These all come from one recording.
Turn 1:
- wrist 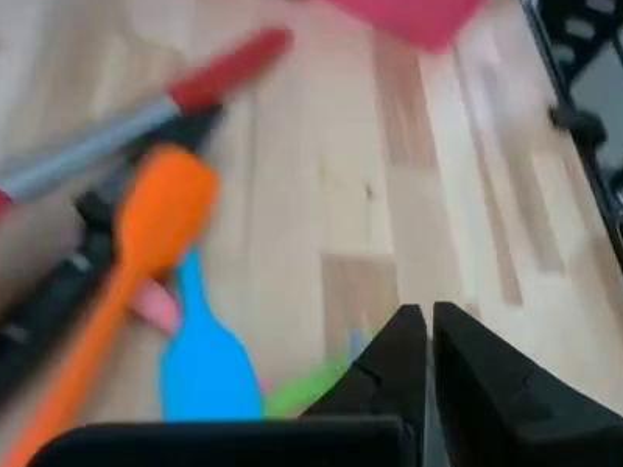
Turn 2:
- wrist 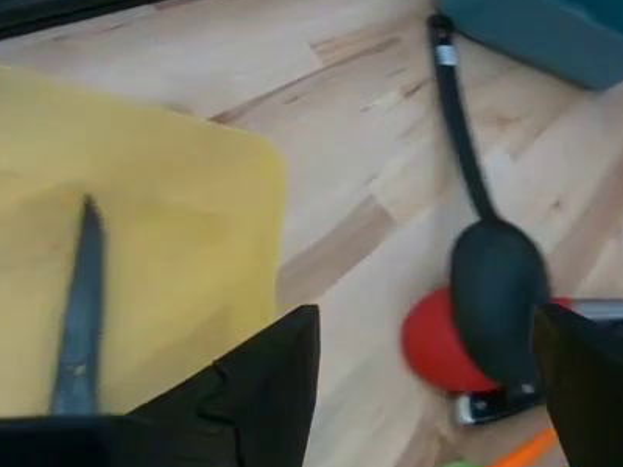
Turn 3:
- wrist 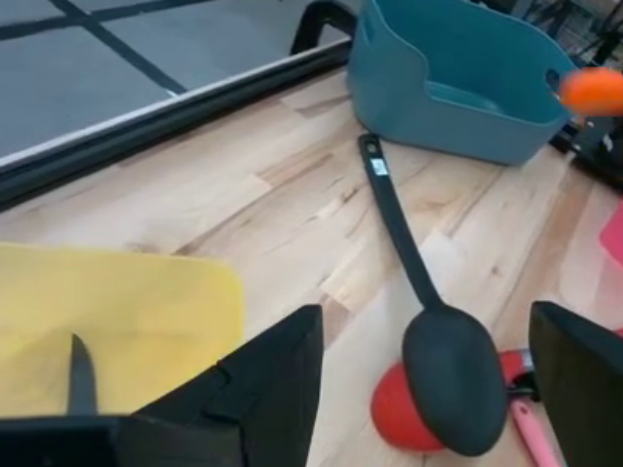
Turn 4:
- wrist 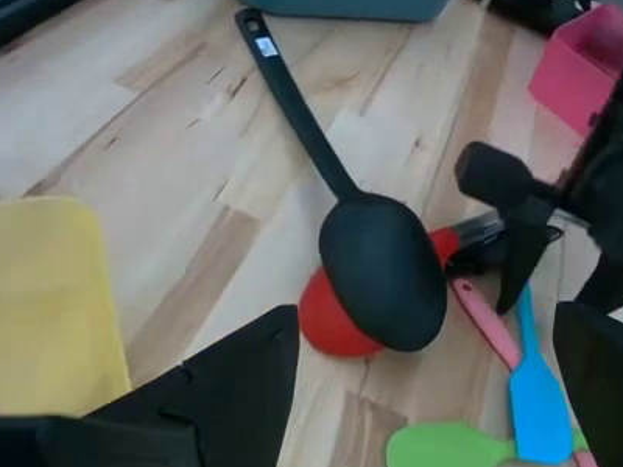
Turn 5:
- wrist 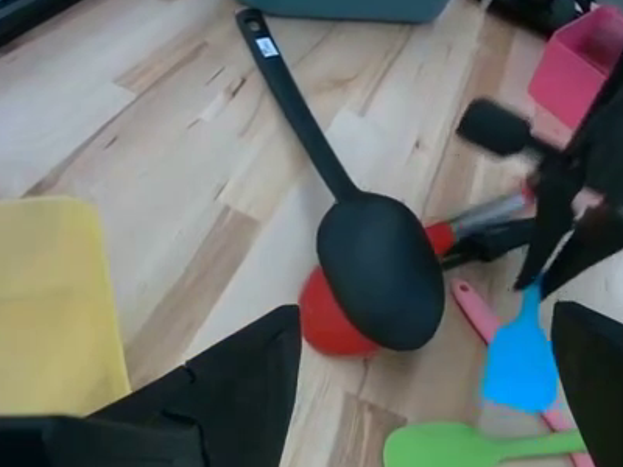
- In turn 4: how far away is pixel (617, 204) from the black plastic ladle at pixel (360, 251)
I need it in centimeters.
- Around 14.7 cm.
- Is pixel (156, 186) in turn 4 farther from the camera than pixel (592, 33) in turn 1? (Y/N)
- N.
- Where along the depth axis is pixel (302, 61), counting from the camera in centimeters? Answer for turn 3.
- Around 59.6 cm.
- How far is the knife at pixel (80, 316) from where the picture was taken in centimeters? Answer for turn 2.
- Around 24.9 cm.
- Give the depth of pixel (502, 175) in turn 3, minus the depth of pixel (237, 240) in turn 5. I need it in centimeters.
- 25.0 cm.
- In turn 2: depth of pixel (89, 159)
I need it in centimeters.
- Around 26.7 cm.
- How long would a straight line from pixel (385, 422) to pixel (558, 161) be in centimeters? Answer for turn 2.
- Around 30.4 cm.
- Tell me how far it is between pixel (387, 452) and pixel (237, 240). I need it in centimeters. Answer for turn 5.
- Around 16.0 cm.
